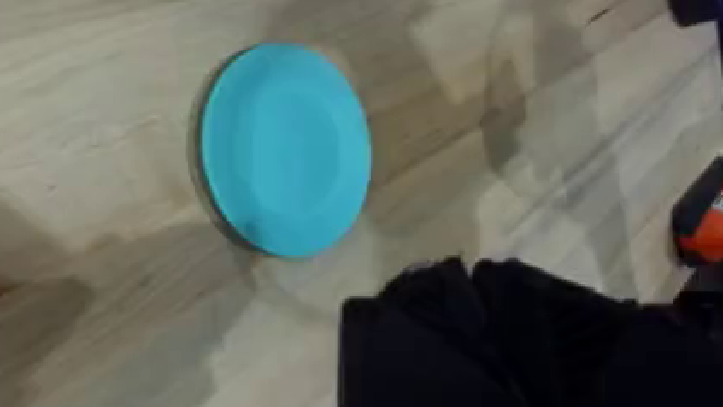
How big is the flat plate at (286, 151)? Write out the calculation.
Real span ≈ 11.4 cm
Opposite edges: (280, 43), (280, 257)
Apparent span = 257 − 43 = 214 px
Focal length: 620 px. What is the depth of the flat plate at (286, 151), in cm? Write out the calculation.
Depth = focal length × real span ÷ apparent span = 620 × 11.4 ÷ 214 = 33.0 cm
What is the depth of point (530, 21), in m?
0.513
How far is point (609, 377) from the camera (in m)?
0.142
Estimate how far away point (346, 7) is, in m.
0.373
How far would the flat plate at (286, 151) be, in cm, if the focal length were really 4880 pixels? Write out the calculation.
Depth = focal length × real span ÷ apparent span = 4880 × 11.4 ÷ 214 = 260.0 cm
